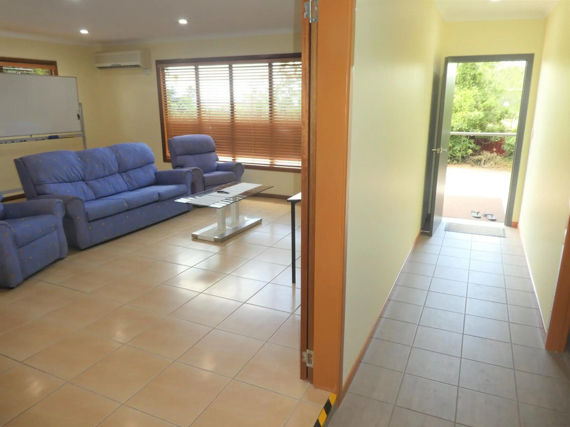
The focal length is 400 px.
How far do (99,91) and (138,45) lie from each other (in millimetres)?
1172

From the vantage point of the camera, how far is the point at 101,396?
201cm

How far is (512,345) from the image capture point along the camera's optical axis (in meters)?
2.46

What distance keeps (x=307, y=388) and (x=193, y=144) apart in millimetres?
4626

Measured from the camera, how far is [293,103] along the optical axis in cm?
589

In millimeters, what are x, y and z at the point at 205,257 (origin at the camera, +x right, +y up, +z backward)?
(-762, -424, -3863)

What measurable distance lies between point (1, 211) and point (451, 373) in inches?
146

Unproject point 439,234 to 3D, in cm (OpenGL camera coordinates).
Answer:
(177, -24, -460)

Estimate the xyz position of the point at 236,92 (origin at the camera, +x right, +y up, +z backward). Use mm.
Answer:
(-742, 1859, -6203)

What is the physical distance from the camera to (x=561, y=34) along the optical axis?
321 centimetres

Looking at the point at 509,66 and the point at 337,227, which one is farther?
the point at 509,66

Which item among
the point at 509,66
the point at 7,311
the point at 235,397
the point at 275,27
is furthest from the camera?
the point at 509,66

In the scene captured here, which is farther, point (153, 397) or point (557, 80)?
point (557, 80)

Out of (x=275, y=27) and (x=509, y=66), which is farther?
(x=509, y=66)

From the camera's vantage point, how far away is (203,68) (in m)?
6.31

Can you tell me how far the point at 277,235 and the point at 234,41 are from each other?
10.6 ft

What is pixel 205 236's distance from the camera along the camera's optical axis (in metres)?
4.36

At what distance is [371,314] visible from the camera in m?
2.52

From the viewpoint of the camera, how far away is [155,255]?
12.9ft

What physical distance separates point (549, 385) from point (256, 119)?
5.06 meters

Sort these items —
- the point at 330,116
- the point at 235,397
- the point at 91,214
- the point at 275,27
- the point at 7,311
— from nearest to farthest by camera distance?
1. the point at 330,116
2. the point at 235,397
3. the point at 7,311
4. the point at 91,214
5. the point at 275,27

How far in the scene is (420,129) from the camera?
3791 millimetres

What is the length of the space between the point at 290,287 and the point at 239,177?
3.10 meters
